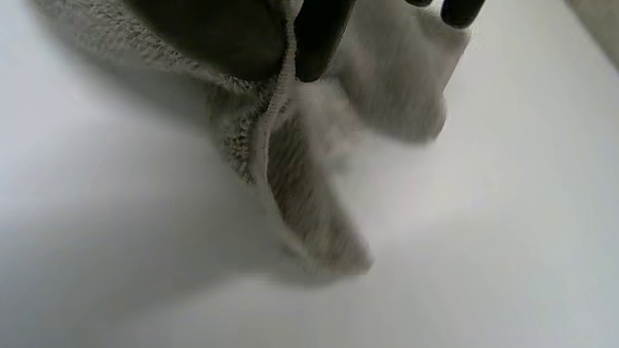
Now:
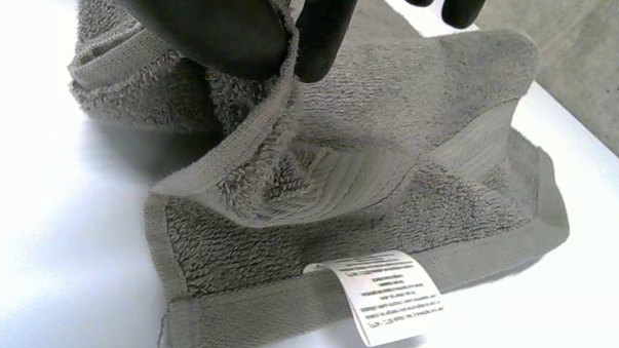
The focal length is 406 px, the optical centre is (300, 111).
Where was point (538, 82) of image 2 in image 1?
[565, 0]
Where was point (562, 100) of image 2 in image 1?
[584, 20]
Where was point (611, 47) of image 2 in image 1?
out of view
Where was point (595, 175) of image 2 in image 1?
[591, 94]
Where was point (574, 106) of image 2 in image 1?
[595, 27]
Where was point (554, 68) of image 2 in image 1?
out of view
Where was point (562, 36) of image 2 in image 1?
out of view
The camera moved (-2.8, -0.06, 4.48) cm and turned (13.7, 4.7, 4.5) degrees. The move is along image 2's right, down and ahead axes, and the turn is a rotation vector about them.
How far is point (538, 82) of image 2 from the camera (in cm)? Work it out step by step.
Match in image 1: (565, 0)
Lens distortion: small
Without the rotation = (565, 0) rotated by (-13.7, -4.7, -4.5) degrees = (506, 85)
Parallax in x = 506 - 538 = -32 px
Pixels from centre = 506 - 300 = 206 px
Depth = (focal length × move right - pixels from centre × move ahead) / parallax = (406 × (-2.8) - 206 × 4.48) / (-32) = (-1136.8 - 922.88) / (-32) = -2059.68 / (-32) = 64.4 cm
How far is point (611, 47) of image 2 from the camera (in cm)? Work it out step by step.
Match in image 1: out of view, so can't triangulate
Estimated depth ≈ 56.8 cm
